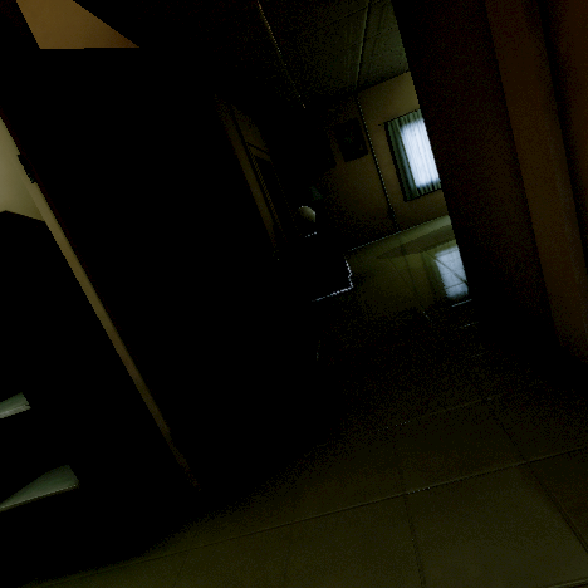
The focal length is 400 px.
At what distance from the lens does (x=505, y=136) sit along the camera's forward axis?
6.60 feet

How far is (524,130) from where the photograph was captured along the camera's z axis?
169cm

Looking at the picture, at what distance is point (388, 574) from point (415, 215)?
7906mm

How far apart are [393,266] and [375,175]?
3.41 metres

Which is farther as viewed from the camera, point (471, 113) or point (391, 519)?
point (471, 113)

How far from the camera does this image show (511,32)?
5.14 feet

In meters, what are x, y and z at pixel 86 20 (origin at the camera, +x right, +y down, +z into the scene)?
(-2.31, -3.04, 4.90)

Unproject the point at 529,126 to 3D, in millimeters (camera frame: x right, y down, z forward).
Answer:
(973, -683, 1642)

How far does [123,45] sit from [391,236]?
17.9 feet

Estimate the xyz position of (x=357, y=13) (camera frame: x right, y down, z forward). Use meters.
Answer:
(0.68, -2.88, 4.32)

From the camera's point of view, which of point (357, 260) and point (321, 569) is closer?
point (321, 569)

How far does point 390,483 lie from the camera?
168 cm

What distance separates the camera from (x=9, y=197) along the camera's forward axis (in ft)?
6.22

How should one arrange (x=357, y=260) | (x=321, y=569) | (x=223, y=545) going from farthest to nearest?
(x=357, y=260)
(x=223, y=545)
(x=321, y=569)

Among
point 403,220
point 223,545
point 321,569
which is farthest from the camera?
point 403,220

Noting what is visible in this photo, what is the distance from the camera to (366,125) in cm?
812

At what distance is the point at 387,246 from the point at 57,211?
20.6ft

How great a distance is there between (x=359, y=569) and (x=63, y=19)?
6080 mm

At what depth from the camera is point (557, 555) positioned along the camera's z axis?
111 cm

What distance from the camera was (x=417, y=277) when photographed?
15.2 ft

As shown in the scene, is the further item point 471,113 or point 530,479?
point 471,113

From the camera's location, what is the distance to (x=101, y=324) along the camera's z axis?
6.55 feet

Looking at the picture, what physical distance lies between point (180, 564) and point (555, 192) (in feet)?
7.30
